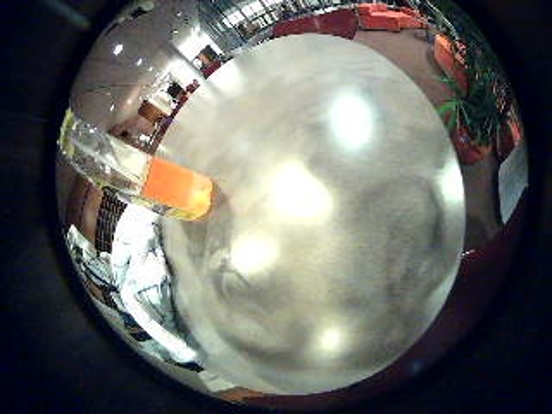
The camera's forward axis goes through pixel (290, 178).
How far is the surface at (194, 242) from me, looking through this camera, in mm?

91 mm

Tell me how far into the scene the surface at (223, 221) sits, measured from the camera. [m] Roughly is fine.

0.08 m

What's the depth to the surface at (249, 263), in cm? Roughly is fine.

6 cm

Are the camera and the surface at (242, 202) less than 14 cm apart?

yes

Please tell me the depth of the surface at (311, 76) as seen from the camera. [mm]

105 mm

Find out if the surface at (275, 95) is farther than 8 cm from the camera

yes

